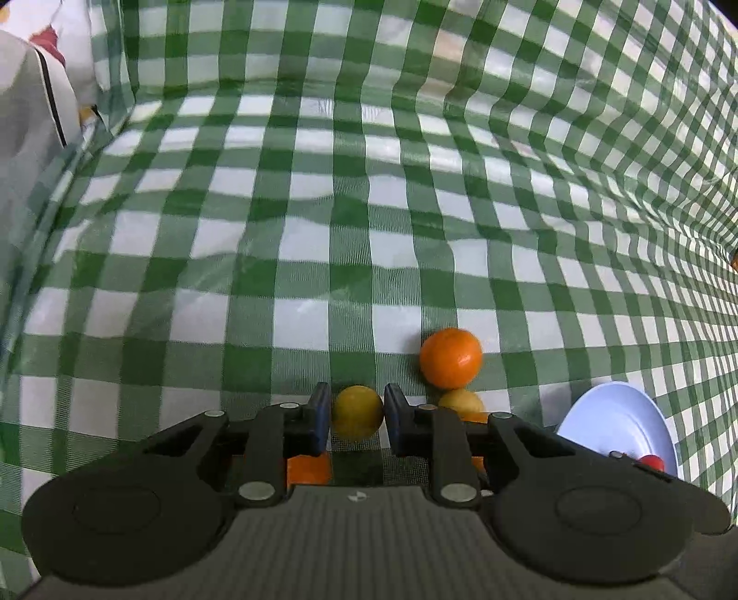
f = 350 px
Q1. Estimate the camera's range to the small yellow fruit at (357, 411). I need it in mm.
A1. about 137 mm

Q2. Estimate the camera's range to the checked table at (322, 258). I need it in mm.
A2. about 224 mm

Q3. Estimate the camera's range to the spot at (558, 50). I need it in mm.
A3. about 262 mm

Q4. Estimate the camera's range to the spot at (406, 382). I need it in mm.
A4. about 206 mm

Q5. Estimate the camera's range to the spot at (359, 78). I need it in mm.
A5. about 298 mm

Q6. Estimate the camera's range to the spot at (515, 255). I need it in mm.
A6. about 268 mm

